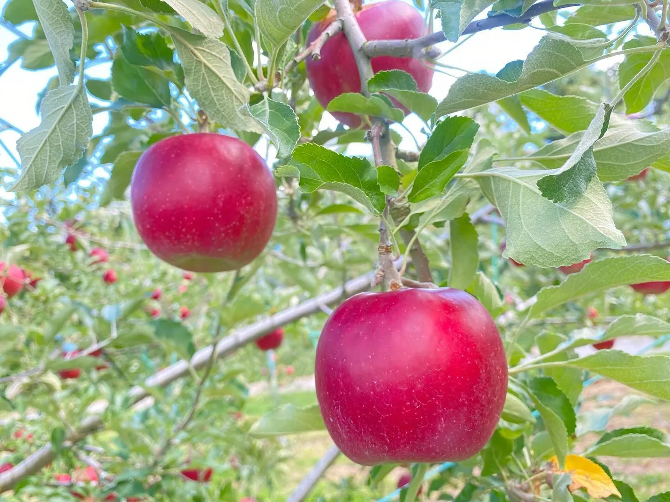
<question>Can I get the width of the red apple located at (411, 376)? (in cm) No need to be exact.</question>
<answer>9 cm, roughly.</answer>
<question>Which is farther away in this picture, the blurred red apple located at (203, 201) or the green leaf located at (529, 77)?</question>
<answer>The blurred red apple is further.</answer>
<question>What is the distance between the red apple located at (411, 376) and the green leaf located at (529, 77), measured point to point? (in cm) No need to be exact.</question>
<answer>14 cm</answer>
